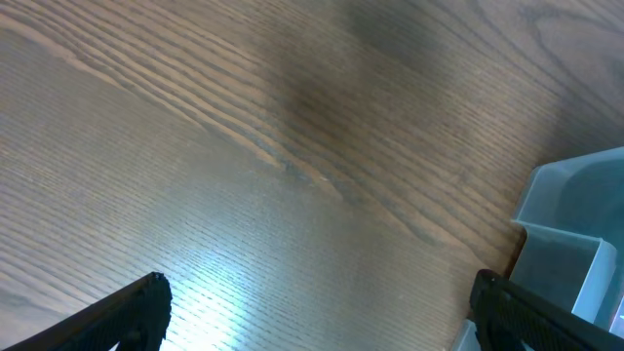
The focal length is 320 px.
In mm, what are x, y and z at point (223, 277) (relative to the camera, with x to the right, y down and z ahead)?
(-80, 88, 276)

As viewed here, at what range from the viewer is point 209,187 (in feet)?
0.913

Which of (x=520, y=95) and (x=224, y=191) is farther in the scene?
(x=520, y=95)

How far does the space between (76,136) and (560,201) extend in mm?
413

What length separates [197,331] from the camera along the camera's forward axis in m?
0.272

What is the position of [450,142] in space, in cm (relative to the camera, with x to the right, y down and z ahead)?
(13.1, -3.2, 30.4)

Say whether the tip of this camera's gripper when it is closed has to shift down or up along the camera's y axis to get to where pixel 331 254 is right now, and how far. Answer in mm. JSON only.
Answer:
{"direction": "down", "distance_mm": 38}

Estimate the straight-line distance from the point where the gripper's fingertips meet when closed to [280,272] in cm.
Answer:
19.6

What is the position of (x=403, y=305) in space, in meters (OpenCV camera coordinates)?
(0.082, 0.120, 0.293)

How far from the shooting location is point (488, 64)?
312 millimetres

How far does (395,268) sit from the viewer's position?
11.54 inches

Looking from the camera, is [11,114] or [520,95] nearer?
[11,114]

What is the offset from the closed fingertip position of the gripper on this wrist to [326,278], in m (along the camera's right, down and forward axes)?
(0.011, 0.058, 0.191)

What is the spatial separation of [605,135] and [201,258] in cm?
41.7

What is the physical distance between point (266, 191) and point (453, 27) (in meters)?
0.242

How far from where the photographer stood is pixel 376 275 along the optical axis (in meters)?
0.291

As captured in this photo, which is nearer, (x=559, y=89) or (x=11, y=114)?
(x=11, y=114)

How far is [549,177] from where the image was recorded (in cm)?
28.8

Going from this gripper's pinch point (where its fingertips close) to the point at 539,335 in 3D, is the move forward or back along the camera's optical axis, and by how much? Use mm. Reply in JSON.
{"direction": "back", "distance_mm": 27}

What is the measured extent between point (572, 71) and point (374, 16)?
8.41 inches

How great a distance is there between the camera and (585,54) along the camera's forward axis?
1.063 ft

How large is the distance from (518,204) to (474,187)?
0.157 ft

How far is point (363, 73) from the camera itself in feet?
0.976

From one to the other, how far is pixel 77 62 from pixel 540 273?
427 millimetres

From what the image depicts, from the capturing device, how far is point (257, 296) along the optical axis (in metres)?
0.279
